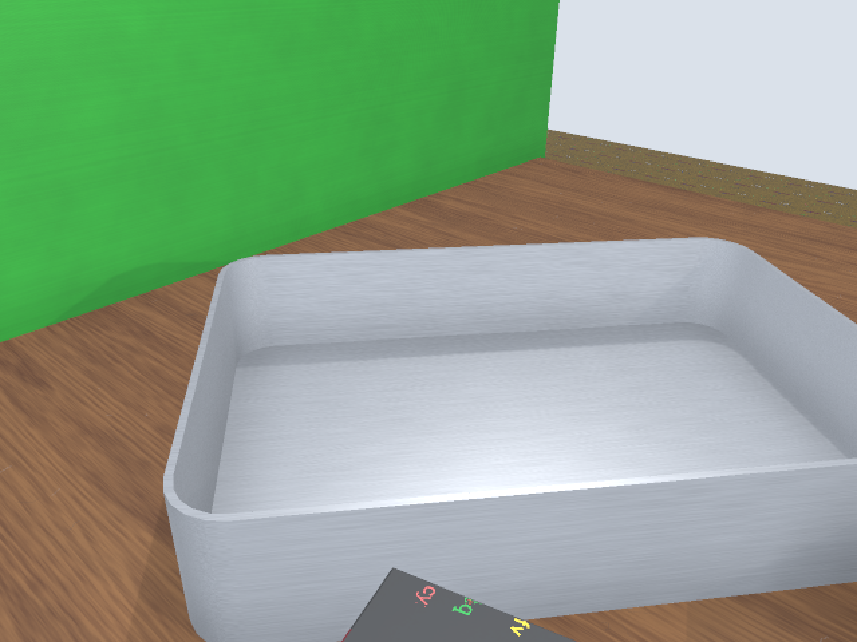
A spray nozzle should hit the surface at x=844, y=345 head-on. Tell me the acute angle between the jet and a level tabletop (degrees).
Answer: 0 degrees.
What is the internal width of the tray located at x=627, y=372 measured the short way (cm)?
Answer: 24.7 cm.
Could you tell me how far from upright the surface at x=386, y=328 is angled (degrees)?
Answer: 0 degrees.
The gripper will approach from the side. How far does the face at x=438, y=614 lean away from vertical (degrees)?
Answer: 90 degrees.
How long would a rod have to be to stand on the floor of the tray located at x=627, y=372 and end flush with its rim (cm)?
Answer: 6.9 cm.
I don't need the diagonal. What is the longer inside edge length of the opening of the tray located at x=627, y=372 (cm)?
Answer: 36.1 cm.
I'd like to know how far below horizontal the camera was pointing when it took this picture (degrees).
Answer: 28 degrees.
